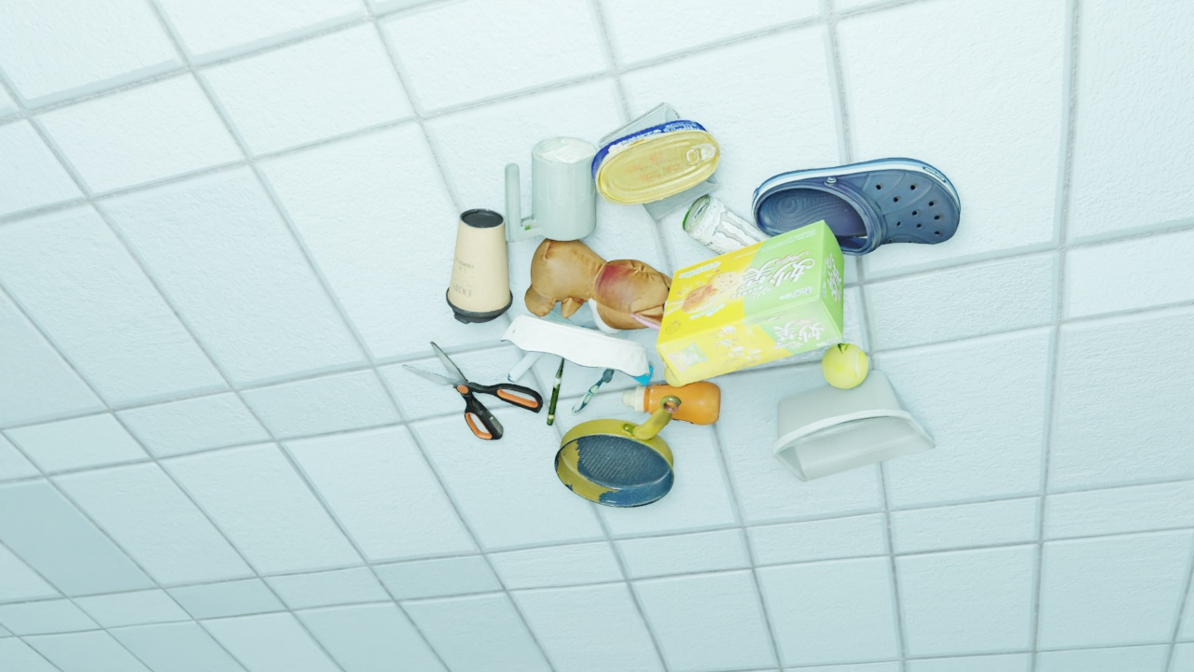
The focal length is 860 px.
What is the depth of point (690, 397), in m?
1.271
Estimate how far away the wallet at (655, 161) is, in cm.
105.2
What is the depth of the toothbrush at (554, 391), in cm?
133.1
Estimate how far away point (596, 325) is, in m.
1.255
